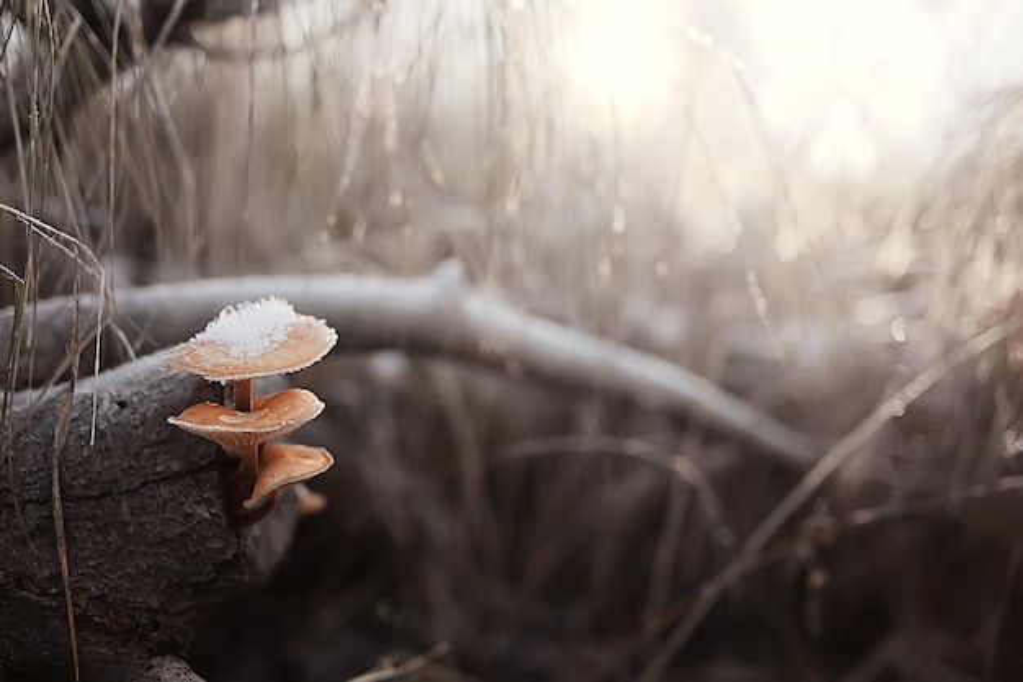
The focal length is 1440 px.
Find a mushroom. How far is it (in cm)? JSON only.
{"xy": [245, 362], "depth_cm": 32.4}
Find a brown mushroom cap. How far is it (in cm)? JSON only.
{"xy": [254, 342], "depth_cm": 33.1}
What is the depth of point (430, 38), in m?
0.41
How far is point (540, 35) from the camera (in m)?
0.41
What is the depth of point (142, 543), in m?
0.36
